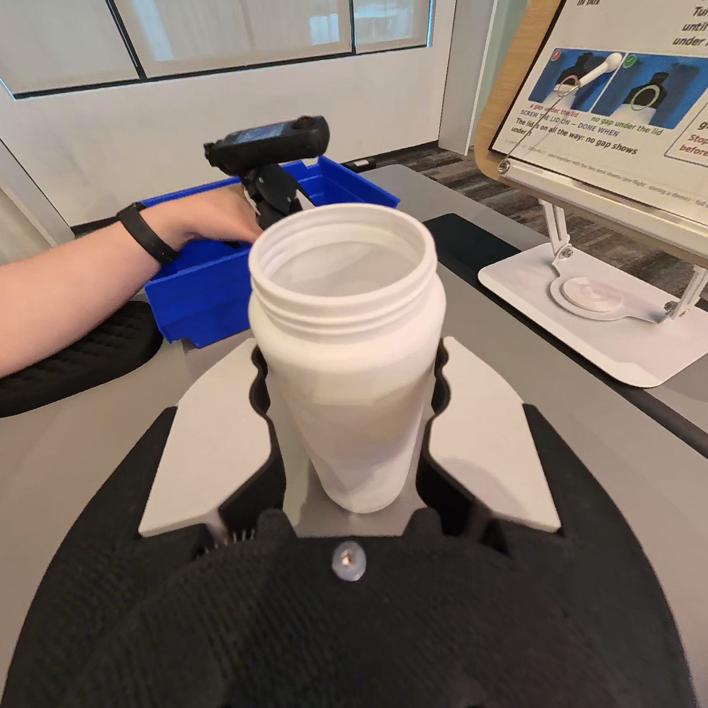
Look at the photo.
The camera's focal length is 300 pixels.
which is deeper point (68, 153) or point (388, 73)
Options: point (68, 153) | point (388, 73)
point (388, 73)
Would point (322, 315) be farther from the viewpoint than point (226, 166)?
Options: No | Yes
No
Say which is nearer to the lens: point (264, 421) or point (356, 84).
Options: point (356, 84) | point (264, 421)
point (264, 421)
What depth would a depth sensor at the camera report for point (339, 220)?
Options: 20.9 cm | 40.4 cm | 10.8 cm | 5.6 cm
10.8 cm
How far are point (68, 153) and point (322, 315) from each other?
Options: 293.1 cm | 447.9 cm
293.1 cm
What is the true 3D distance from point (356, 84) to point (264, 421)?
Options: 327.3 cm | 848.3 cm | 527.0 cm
327.3 cm
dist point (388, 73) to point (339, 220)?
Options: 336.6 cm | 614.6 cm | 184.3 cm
336.6 cm
